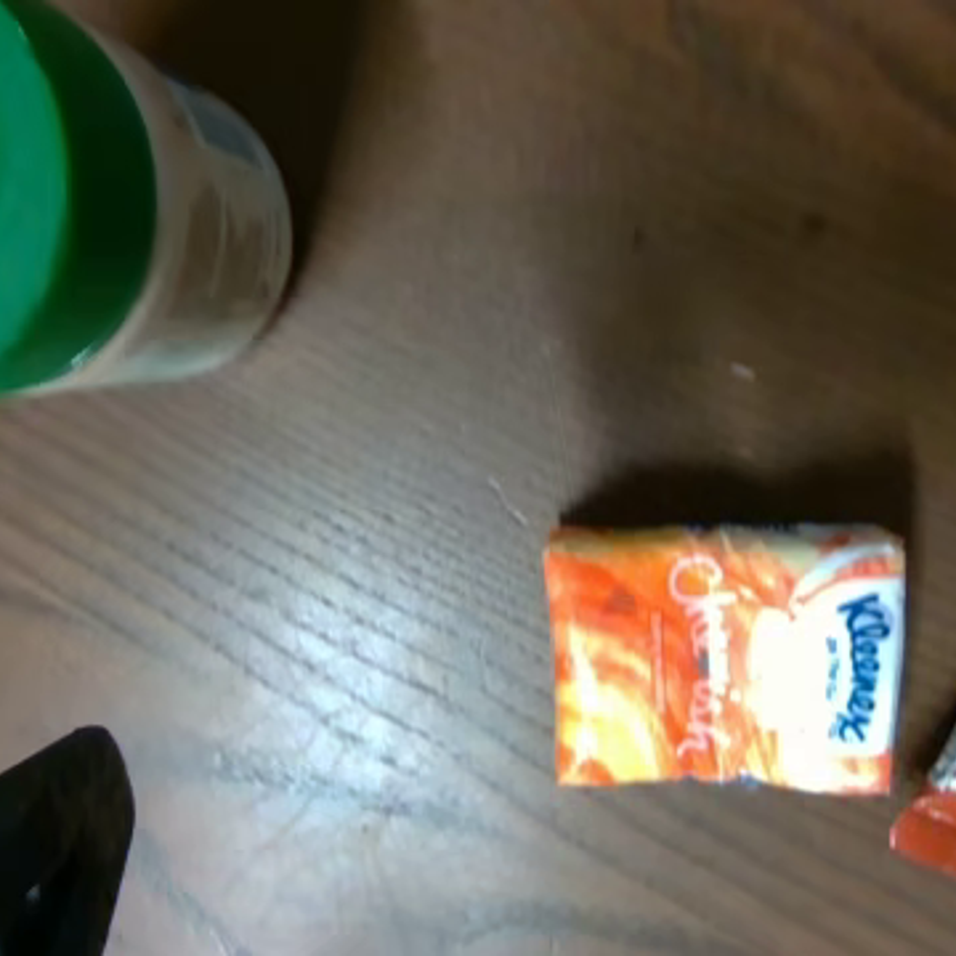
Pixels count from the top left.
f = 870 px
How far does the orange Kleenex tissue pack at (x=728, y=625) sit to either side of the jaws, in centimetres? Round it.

Close to 4 centimetres right.

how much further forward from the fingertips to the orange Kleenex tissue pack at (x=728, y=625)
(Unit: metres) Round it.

Looks like 0.07 metres.

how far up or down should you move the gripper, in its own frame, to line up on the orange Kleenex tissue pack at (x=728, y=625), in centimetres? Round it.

It's 3 centimetres down in the gripper's frame.

